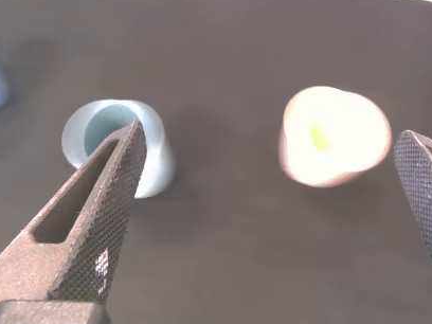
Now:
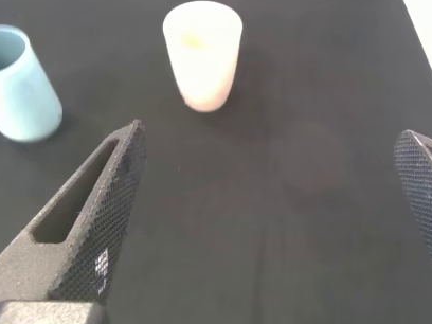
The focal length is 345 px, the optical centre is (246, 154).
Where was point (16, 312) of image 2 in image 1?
on the gripper
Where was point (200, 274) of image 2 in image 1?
out of view
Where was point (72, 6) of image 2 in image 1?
[177, 20]
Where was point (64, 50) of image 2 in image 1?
[168, 81]
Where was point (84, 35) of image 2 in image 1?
[189, 63]
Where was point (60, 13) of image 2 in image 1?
[165, 28]
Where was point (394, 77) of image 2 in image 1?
out of view
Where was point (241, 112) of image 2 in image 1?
[346, 194]
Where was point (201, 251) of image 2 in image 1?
out of view
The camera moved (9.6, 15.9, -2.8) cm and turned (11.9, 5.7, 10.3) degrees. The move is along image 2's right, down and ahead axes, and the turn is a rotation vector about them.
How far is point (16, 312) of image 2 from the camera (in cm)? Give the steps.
Same point in image 1: it moves with the camera, so can't triangulate
Estimated depth ≈ 6.4 cm
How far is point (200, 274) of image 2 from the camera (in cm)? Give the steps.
Same point in image 1: out of view, so can't triangulate
Estimated depth ≈ 30.5 cm
